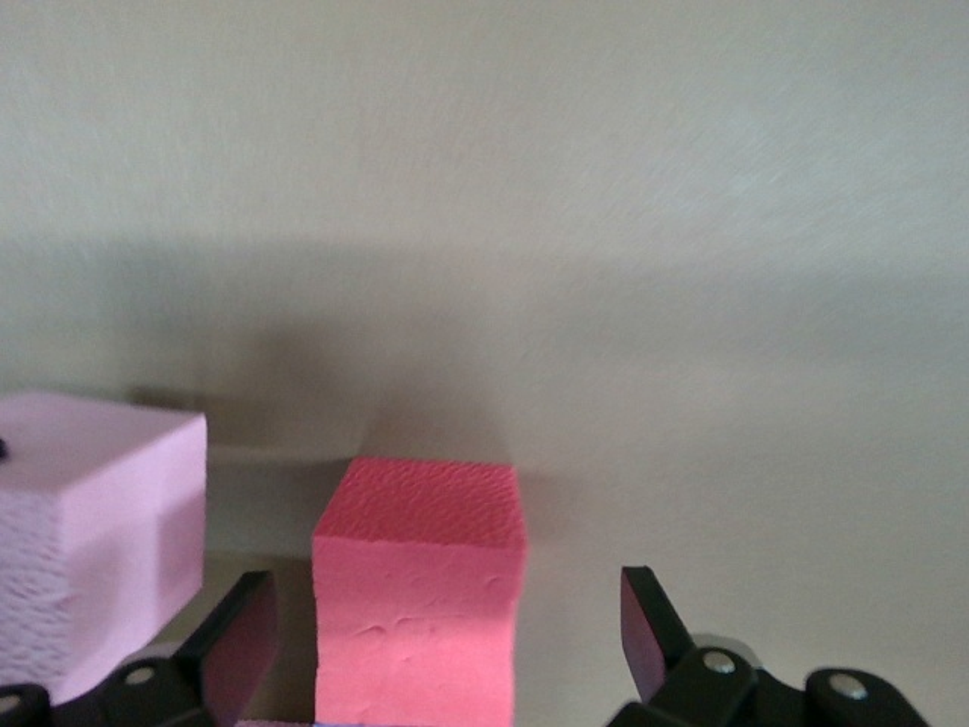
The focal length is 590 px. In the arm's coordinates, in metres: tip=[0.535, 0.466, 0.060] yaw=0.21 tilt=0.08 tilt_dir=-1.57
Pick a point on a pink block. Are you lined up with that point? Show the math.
Pink block: at (418, 541)
Where the gripper would land: (449, 579)
Offset right in the picture ≈ -0.008 m
Offset up in the picture ≈ 0.013 m
Picture right, in the arm's axes = (cos(yaw), sin(yaw)) = (cos(0.21), sin(0.21)) = (0.978, 0.208)
Picture up, in the arm's axes = (-sin(yaw), cos(yaw)) = (-0.208, 0.978)
Move = offset right · picture right + offset up · picture up = -0.008 · (0.978, 0.208) + 0.013 · (-0.208, 0.978) = (-0.011, 0.011) m
New position = tip + move = (0.535, 0.466) + (-0.011, 0.011) = (0.524, 0.477) m
Length of the move = √((-0.011)² + 0.011²) = 0.016 m
Lined up (within 0.02 m)? 0.016 < 0.02, so yes
